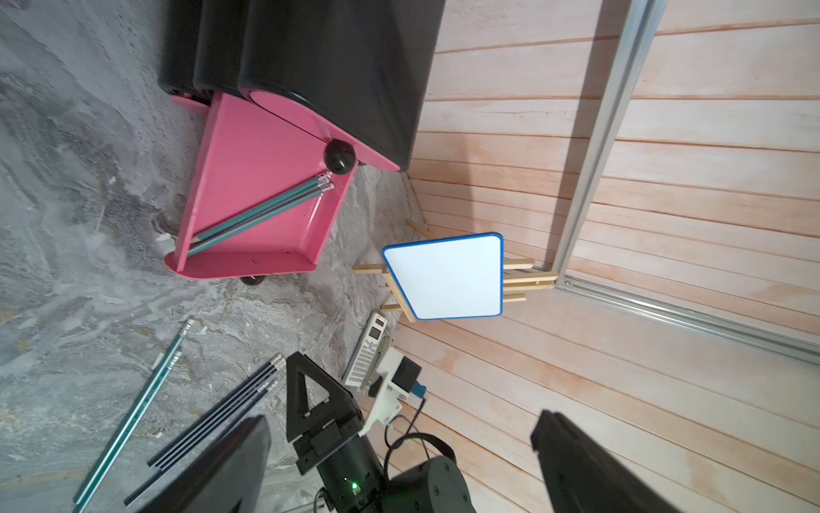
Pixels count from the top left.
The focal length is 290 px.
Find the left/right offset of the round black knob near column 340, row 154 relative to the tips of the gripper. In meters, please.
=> 0.057 metres to the left.
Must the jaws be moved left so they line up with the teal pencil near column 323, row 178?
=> Yep.
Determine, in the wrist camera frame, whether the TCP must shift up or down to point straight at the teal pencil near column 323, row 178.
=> Up.
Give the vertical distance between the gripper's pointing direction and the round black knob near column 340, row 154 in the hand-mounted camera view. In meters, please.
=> 0.052 metres up.
